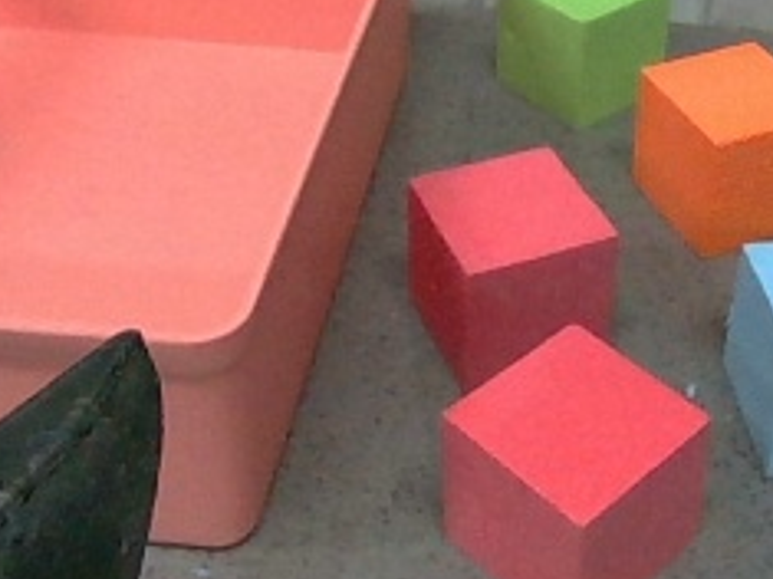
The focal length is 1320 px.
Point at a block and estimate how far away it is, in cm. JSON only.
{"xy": [573, 462], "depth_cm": 38.7}
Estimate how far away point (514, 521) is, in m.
0.394
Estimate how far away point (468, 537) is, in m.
0.420
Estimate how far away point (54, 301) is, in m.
0.515
